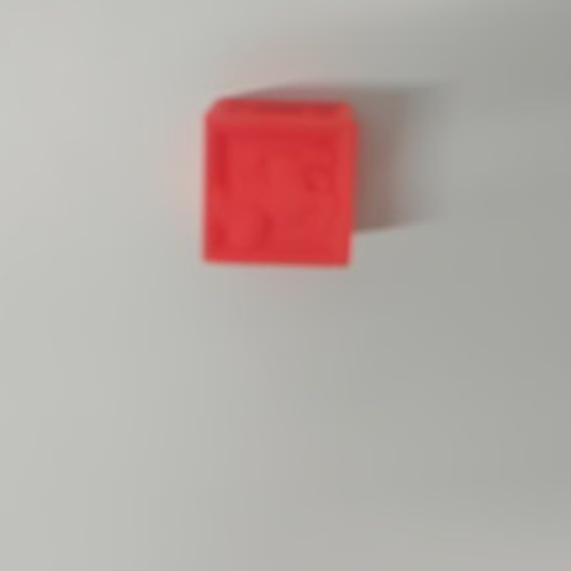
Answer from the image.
**Question:** Estimate the camera's range to the red cube at x=280, y=156. Answer in cm.
**Answer:** about 36 centimeters

**Question:** Does the red cube at x=280, y=156 measure less than 2.3 centimeters from side to side? Yes or no?
**Answer:** no

